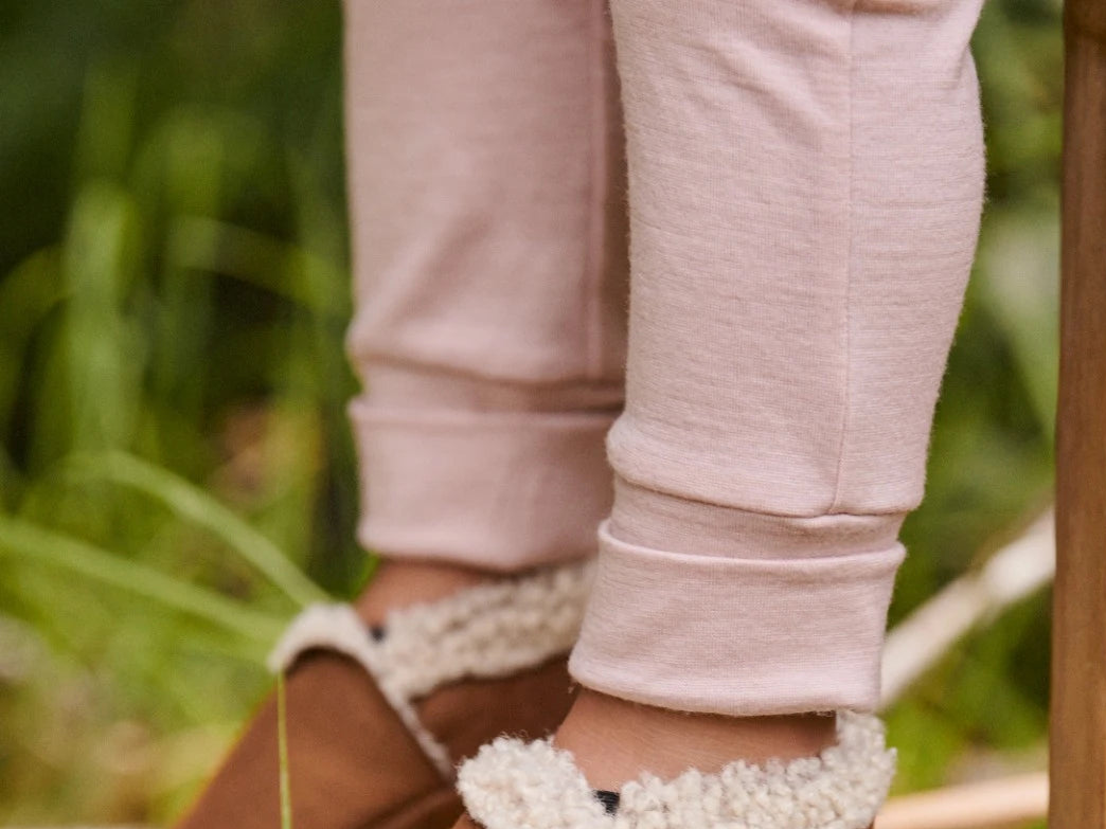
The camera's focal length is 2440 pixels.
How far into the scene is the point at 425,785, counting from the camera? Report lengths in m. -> 0.522
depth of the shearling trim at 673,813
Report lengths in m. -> 0.443
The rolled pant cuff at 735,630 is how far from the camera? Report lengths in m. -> 0.440
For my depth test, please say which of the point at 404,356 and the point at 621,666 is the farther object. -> point at 404,356
